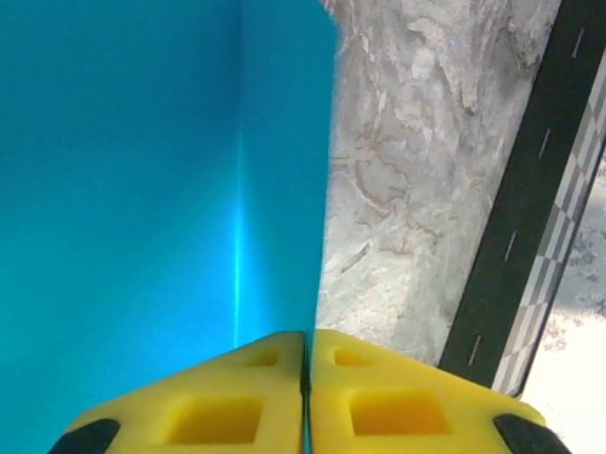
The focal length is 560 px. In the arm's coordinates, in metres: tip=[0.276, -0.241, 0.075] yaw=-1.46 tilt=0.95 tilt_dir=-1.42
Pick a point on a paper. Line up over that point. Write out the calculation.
Paper: at (73, 176)
Spot straight below the gripper: (88, 244)
Gap right in the picture ≈ -0.001 m
Gap up in the picture ≈ 0.017 m
Picture right, in the arm's axes = (cos(yaw), sin(yaw)) = (cos(-1.46), sin(-1.46)) = (0.111, -0.994)
Picture up, in the arm's axes = (-sin(yaw), cos(yaw)) = (0.994, 0.111)
Move = gap right * picture right + gap up * picture up = -0.001 * (0.111, -0.994) + 0.017 * (0.994, 0.111) = (0.017, 0.003) m
New position = tip + move = (0.276, -0.241) + (0.017, 0.003) = (0.293, -0.238) m
Distance to move = sqrt(0.017^2 + 0.003^2) = 0.017 m
Lined up to begin with (within 0.02 m)? 0.017 < 0.02, so yes
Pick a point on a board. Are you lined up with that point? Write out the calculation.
Board: at (546, 191)
Spot straight below the gripper: (88, 244)
Gap right in the picture ≈ 0.341 m
Gap up in the picture ≈ -0.125 m, after correcting for the viewing angle (in raw pixels, the point is above the landing spot)
Picture right, in the arm's axes = (cos(yaw), sin(yaw)) = (cos(-1.46), sin(-1.46)) = (0.111, -0.994)
Picture up, in the arm's axes = (-sin(yaw), cos(yaw)) = (0.994, 0.111)
Move = gap right * picture right + gap up * picture up = 0.341 * (0.111, -0.994) + (-0.125) * (0.994, 0.111) = (-0.086, -0.353) m
New position = tip + move = (0.276, -0.241) + (-0.086, -0.353) = (0.190, -0.594) m
Distance to move = sqrt((-0.086)^2 + (-0.353)^2) = 0.363 m
Lined up (within 0.02 m)? 0.363 >= 0.02, so no
